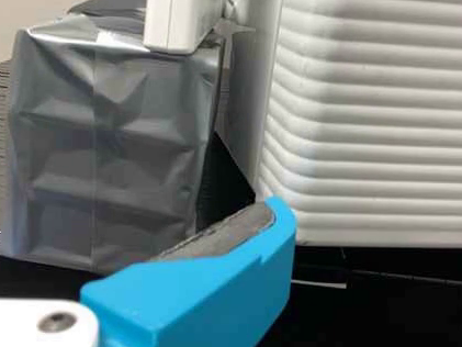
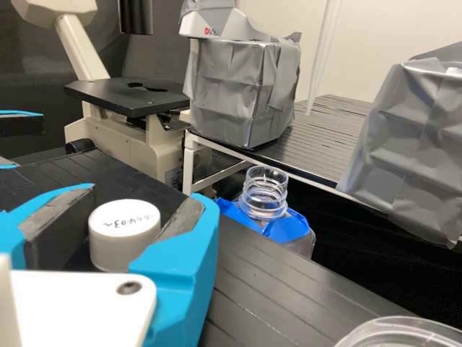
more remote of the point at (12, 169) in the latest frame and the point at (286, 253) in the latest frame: the point at (12, 169) in the latest frame
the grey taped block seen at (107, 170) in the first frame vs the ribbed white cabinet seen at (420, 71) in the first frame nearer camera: the ribbed white cabinet
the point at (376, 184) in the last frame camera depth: 10.0 inches
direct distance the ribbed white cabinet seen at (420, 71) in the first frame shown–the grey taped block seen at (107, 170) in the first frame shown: 5.1 inches
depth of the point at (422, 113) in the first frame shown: 7.1 inches
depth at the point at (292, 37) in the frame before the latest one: 7.1 inches
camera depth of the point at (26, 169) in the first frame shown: 8.2 inches
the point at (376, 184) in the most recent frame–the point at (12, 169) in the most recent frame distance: 12.0 inches
